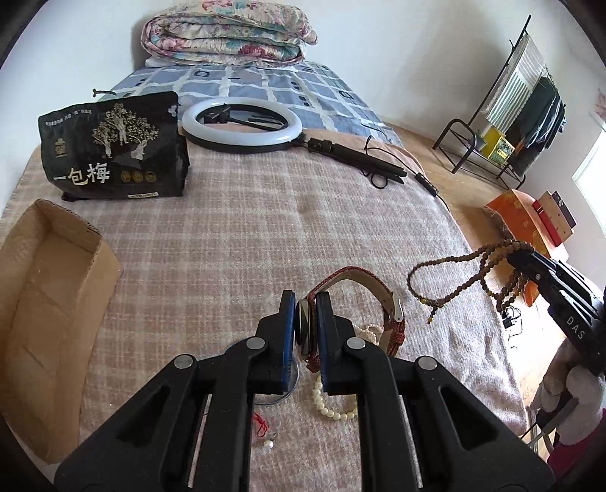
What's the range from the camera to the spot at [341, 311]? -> 25.4 cm
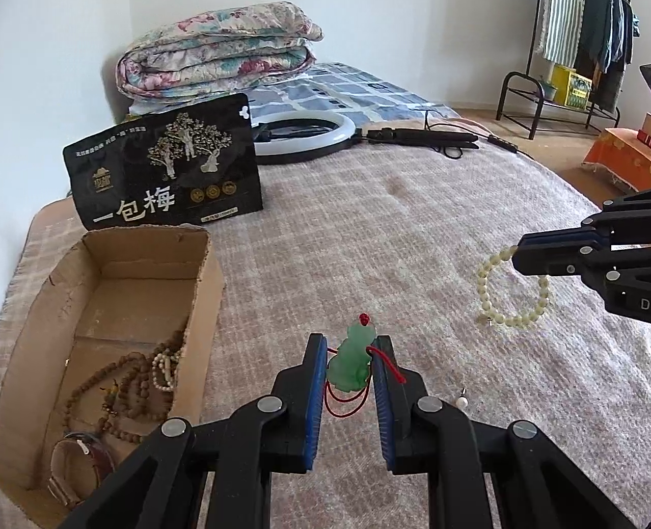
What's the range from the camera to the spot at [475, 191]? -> 41.3 cm
